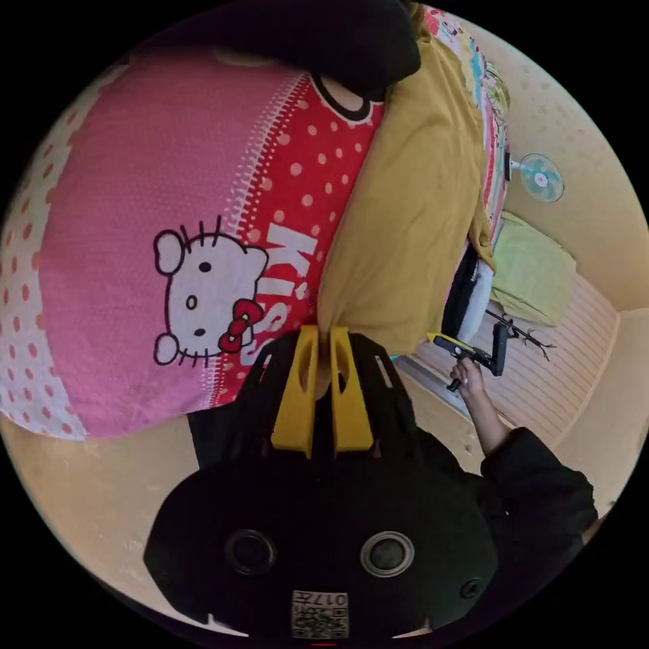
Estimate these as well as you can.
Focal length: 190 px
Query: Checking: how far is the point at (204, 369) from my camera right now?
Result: 0.107 meters
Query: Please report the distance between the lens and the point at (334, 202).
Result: 0.107 meters
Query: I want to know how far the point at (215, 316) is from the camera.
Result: 0.095 meters
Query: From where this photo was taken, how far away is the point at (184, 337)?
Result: 0.087 meters
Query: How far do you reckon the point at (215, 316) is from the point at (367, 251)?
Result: 0.119 meters
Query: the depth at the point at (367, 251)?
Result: 0.142 meters
